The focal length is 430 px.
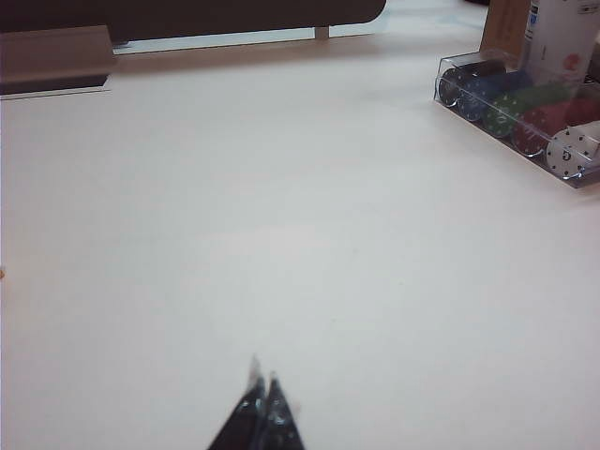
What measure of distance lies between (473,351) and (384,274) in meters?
0.072

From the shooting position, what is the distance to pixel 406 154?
16.07 inches

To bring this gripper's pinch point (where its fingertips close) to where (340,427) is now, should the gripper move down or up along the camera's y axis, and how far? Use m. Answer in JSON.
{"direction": "down", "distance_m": 0.061}

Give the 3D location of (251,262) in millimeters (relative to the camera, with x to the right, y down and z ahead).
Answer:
(-38, 27, 298)

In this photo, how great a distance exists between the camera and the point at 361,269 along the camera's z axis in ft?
0.946

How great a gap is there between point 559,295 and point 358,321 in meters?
0.126

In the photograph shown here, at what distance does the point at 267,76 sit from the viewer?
588 mm

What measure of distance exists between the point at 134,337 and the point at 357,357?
130 mm

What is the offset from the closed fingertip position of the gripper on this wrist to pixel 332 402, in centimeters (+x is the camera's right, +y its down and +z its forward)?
(2.2, 5.3, 11.9)

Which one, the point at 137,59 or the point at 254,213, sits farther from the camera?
the point at 137,59

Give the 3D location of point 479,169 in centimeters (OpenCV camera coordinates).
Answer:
(15.6, -4.9, 38.3)

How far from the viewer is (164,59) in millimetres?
659

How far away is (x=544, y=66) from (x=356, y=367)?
0.386 meters

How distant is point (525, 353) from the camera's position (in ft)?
0.767

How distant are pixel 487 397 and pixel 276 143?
0.301 metres

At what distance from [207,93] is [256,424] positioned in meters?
0.518

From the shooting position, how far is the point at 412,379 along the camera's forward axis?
22.4cm

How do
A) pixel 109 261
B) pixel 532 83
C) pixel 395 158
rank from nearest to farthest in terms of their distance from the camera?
1. pixel 109 261
2. pixel 395 158
3. pixel 532 83

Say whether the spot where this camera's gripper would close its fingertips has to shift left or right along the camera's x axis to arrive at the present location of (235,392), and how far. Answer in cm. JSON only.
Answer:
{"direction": "left", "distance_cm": 2.7}

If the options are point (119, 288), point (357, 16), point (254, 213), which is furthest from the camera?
point (357, 16)

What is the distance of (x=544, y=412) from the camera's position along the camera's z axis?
0.681ft

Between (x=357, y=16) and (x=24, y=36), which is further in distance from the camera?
(x=357, y=16)

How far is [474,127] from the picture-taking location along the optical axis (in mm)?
448

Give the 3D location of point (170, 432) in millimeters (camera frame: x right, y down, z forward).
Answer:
(-65, 100, 206)

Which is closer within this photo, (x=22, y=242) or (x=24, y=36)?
(x=22, y=242)

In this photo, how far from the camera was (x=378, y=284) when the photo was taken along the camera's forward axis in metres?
0.277

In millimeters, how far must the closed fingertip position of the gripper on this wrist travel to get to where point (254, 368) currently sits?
143
